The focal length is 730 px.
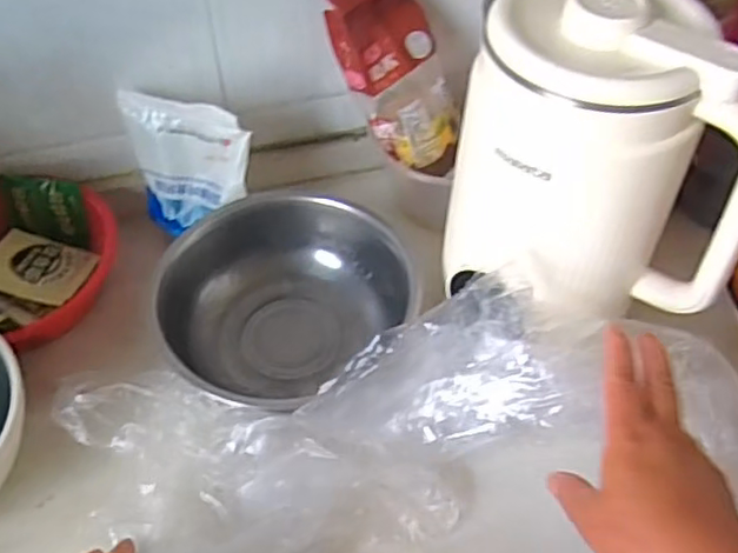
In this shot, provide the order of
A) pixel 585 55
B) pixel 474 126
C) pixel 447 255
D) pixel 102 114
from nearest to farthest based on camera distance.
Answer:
pixel 585 55, pixel 474 126, pixel 447 255, pixel 102 114

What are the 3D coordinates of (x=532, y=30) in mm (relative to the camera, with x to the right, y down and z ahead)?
(94, -142, 420)

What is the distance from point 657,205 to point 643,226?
0.052 ft

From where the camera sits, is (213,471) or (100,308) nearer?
(213,471)

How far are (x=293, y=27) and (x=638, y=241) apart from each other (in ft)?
1.080

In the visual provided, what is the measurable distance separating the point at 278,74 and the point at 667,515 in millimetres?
463

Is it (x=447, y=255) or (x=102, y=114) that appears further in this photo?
(x=102, y=114)

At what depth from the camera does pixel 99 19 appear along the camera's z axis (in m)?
0.565

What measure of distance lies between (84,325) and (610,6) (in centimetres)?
45.9

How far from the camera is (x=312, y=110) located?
677mm

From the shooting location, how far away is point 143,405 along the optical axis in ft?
1.659

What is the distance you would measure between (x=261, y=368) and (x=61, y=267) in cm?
19.5

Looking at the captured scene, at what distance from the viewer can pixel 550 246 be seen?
46.7 centimetres

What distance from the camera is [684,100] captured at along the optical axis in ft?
1.315

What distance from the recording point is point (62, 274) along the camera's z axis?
2.002 feet

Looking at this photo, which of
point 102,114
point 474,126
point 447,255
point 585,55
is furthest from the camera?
point 102,114

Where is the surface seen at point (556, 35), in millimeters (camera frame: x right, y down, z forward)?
(106, -137, 416)

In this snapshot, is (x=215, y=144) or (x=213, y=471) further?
(x=215, y=144)

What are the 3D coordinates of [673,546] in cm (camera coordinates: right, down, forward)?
(13.4, 11.8, 33.3)

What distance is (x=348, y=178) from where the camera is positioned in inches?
28.55

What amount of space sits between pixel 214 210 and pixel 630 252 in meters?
0.325

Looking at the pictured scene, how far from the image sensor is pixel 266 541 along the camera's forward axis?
0.458m

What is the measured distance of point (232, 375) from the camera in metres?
0.583
